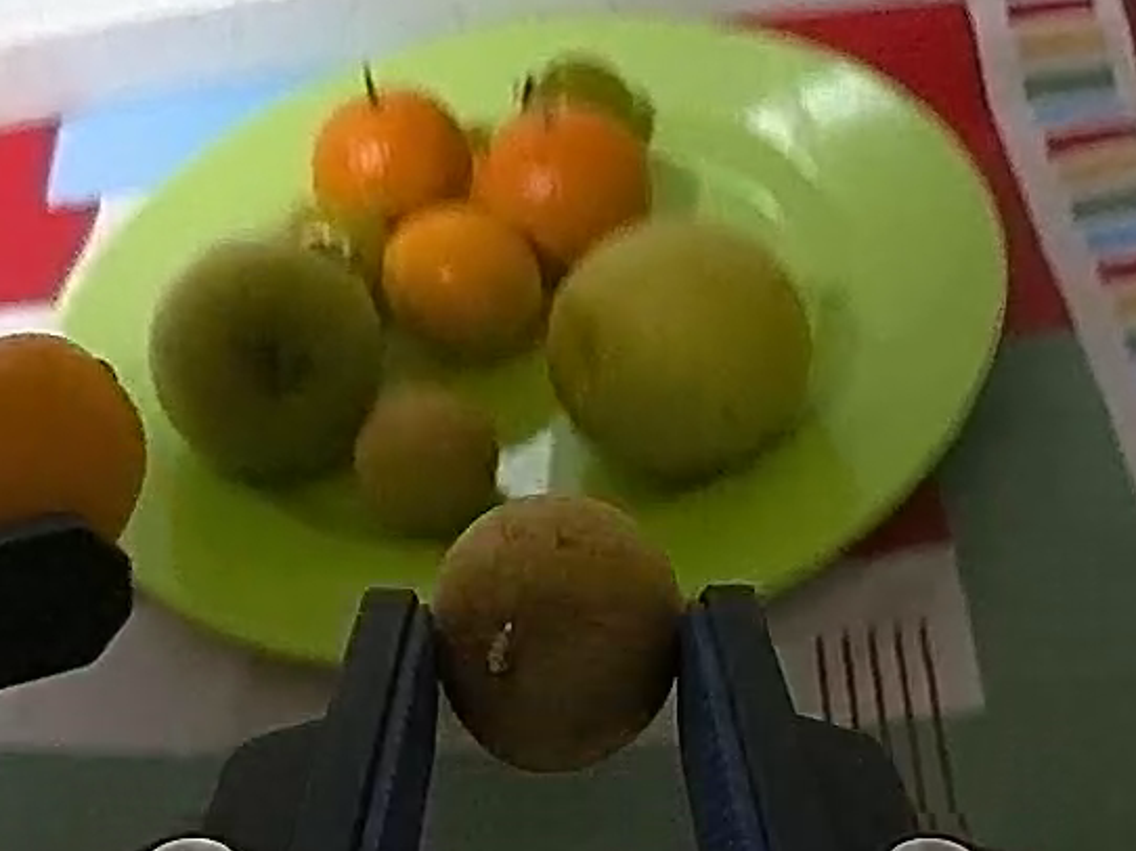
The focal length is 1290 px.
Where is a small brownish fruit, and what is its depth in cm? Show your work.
Location: (554, 598)
Endpoints: (557, 495), (557, 770)
Apparent span = 770 − 495 = 275 px
Real span ≈ 2.7 cm
Distance from the camera = focal length × real span / apparent span = 1290 × 2.7 / 275 = 12.7 cm
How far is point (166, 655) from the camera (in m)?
0.24
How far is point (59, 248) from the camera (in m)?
0.37
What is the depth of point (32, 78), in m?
0.40
